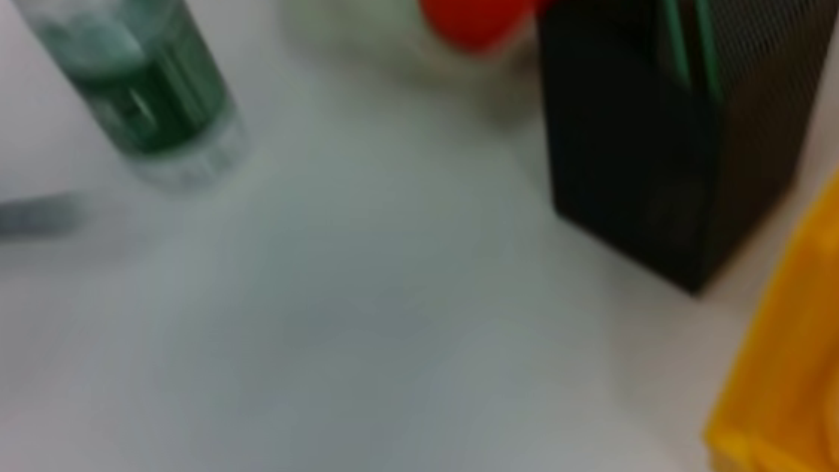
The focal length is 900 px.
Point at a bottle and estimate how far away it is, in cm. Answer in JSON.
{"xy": [136, 50], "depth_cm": 35.8}
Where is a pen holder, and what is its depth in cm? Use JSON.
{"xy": [672, 111], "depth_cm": 28.2}
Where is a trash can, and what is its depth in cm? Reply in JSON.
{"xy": [806, 469], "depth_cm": 25.3}
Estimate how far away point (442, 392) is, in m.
0.354
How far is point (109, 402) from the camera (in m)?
0.377
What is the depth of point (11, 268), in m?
0.424
